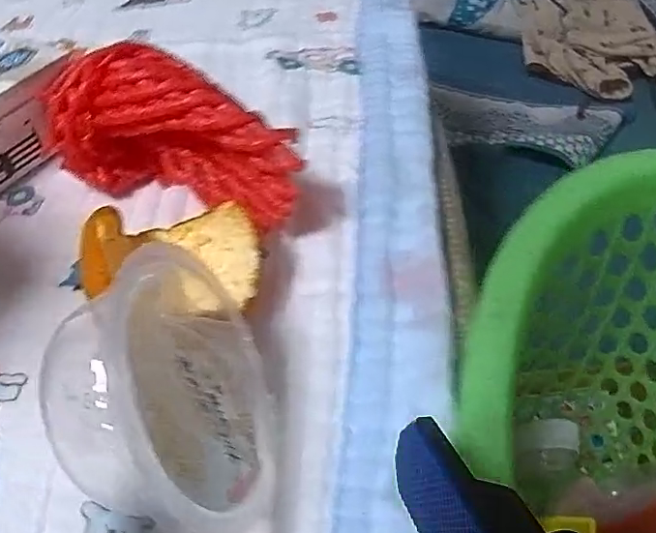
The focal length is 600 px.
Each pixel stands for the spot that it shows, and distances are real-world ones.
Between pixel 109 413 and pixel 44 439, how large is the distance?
65mm

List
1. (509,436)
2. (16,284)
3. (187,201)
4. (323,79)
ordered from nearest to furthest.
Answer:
(509,436) → (16,284) → (187,201) → (323,79)

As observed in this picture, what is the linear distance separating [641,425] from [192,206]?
0.299 m

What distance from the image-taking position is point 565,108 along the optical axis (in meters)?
0.772

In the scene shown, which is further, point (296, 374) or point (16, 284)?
point (16, 284)

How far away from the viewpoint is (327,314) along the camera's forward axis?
184mm

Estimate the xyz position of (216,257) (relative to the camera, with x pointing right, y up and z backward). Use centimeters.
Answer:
(-3.3, 0.3, -17.3)

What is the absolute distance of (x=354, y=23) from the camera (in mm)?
314

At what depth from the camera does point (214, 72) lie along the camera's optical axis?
0.280m

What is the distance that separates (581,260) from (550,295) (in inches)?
0.81

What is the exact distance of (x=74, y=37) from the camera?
0.318 metres

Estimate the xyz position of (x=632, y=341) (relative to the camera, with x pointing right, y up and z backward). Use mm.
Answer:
(166, -39, -290)

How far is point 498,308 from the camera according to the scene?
165mm

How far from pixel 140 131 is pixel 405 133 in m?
0.109

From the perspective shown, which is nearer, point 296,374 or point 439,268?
point 296,374

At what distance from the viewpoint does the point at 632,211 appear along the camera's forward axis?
0.223 m

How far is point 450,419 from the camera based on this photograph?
155 millimetres

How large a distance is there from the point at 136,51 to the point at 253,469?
0.152 meters

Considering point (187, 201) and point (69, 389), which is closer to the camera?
point (69, 389)

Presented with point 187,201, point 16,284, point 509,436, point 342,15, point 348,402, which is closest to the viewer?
point 509,436

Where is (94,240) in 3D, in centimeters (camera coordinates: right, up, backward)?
(-6.6, 0.8, -16.2)

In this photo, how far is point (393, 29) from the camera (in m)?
0.309

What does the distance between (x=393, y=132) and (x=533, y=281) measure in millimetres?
98
